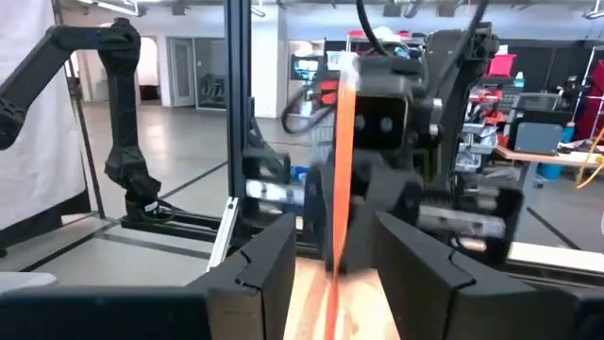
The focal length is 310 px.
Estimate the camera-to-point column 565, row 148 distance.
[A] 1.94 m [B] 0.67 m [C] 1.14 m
A
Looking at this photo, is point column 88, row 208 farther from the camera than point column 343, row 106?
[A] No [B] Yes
B
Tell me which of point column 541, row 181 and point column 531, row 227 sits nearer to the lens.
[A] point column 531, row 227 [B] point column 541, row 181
A
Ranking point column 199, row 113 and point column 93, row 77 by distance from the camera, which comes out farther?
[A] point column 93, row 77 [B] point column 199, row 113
B
